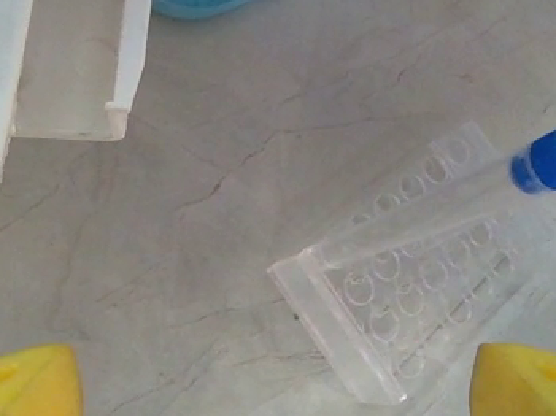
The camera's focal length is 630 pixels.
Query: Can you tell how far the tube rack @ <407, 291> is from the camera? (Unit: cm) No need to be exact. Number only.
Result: 33
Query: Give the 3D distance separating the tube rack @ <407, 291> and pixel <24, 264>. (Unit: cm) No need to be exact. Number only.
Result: 18
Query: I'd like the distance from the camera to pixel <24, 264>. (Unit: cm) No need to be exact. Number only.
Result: 25
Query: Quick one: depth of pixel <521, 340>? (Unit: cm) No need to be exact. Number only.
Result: 35
